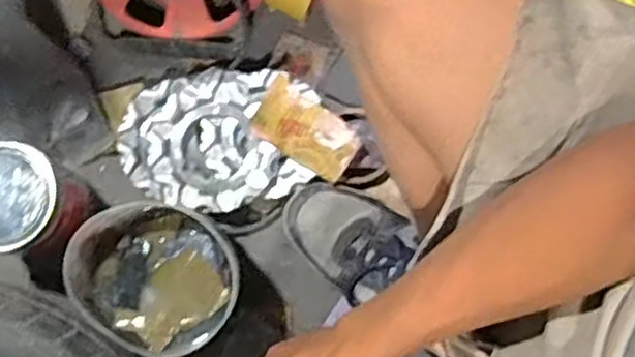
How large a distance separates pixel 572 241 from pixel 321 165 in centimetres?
36.3

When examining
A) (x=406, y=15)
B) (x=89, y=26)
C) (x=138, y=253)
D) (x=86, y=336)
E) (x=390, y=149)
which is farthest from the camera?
(x=89, y=26)

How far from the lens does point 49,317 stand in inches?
24.58

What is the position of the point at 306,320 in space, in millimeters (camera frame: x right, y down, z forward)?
(-12, 152, 772)

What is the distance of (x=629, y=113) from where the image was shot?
43.9cm

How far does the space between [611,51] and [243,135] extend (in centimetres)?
41.8

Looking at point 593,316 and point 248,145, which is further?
point 248,145

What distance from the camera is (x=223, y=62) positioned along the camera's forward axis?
79.3cm

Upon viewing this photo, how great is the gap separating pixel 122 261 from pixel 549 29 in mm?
480

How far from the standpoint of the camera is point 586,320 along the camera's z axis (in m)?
0.46

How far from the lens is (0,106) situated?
72.8 cm

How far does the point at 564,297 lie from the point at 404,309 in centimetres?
10.3

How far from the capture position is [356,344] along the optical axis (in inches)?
20.11

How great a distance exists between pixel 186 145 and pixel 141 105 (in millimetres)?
68

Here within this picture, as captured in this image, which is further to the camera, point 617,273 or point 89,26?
point 89,26

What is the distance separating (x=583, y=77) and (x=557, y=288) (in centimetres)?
12.8

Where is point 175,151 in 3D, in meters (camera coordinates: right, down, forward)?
(-0.153, -0.029, 0.759)

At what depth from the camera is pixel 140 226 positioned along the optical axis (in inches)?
28.81

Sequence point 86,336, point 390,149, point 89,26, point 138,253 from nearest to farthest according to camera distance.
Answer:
point 390,149, point 86,336, point 138,253, point 89,26

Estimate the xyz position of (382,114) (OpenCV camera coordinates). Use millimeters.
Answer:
(44, -44, 491)

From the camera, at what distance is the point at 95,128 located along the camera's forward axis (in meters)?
0.76

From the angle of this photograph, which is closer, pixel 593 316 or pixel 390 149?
pixel 593 316

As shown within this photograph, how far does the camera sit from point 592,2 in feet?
1.45
